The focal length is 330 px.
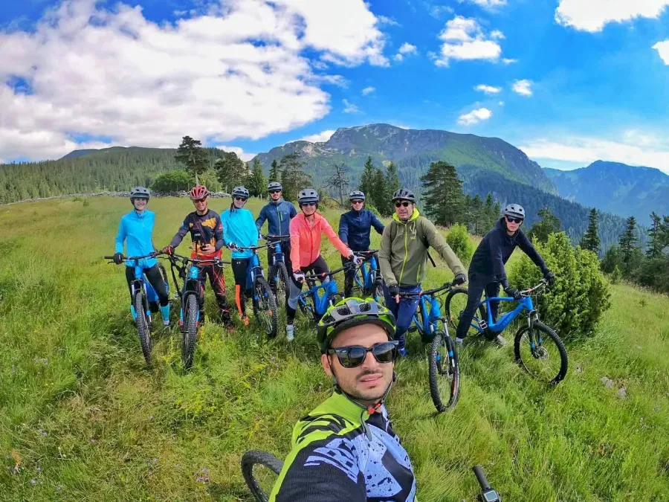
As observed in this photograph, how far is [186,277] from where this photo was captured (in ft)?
18.7

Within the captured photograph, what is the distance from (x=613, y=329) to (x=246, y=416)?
815 centimetres

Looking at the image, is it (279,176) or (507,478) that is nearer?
(507,478)

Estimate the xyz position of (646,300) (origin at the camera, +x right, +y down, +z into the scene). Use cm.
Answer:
(1421, 224, 1523)

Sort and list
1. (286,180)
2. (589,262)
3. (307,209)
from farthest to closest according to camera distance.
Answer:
(286,180) > (589,262) > (307,209)

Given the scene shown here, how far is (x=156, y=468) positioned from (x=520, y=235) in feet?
19.9

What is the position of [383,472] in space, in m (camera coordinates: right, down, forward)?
(0.25, 1.12, 1.69)

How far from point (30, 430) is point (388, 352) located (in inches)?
194

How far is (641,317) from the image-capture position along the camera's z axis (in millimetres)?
10438

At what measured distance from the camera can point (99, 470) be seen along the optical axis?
11.9 feet

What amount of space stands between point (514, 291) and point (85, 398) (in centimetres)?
649

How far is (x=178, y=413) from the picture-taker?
4.47 metres

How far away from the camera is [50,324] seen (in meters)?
6.12

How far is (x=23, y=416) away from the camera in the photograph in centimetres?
433

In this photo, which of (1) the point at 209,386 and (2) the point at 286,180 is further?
(2) the point at 286,180

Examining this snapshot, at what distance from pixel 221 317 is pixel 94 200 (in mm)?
41326

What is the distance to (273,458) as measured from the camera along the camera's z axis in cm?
287

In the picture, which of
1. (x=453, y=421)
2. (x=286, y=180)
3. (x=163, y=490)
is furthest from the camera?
(x=286, y=180)

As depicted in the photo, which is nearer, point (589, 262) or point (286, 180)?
point (589, 262)

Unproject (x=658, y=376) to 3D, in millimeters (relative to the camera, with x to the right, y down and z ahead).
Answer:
(5793, 2248, 5980)

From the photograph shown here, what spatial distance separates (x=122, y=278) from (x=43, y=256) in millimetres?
2838

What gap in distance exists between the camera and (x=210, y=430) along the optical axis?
4.24 m

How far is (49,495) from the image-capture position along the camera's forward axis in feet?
11.1
